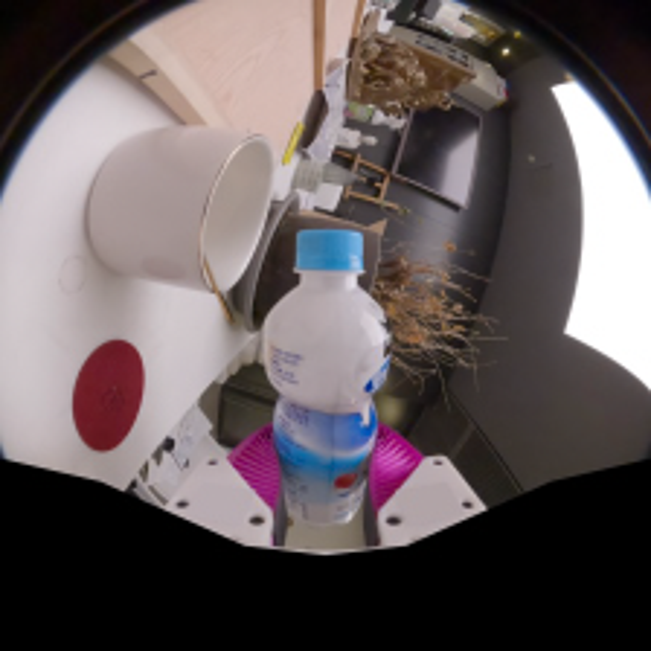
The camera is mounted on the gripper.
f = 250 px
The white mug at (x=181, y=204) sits 0.08 metres from the camera.
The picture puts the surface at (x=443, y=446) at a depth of 2.46 metres.
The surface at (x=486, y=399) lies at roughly 2.08 metres from the camera.
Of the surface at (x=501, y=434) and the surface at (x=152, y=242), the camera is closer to the surface at (x=152, y=242).
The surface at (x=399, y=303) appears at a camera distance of 0.47 metres.
